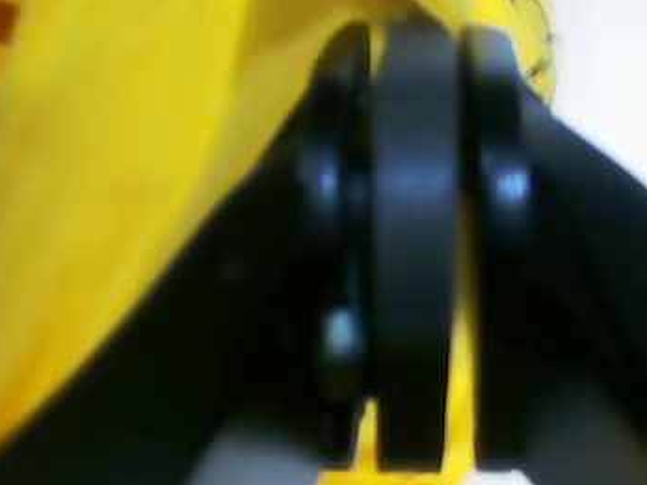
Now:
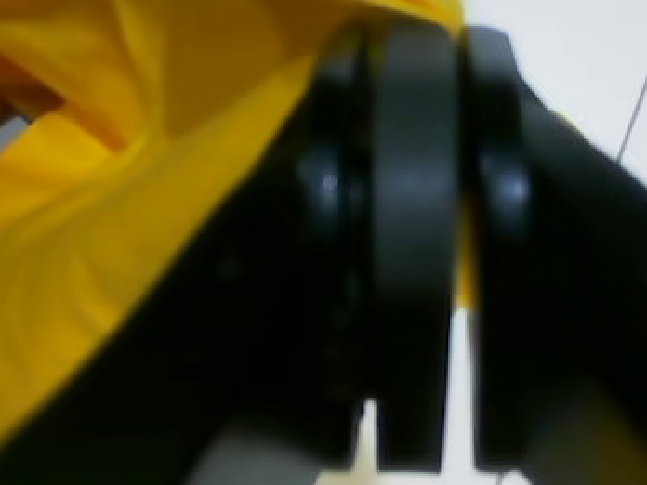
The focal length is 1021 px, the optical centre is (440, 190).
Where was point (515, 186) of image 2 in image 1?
on the gripper
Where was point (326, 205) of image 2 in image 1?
on the gripper
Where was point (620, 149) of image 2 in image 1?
out of view
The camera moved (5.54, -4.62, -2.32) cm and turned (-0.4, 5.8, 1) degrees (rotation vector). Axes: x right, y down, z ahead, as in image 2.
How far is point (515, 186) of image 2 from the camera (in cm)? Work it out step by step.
In image 1: it moves with the camera, so can't triangulate
Estimated depth ≈ 9.3 cm
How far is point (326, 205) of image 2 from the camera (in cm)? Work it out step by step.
In image 1: it moves with the camera, so can't triangulate
Estimated depth ≈ 9.0 cm
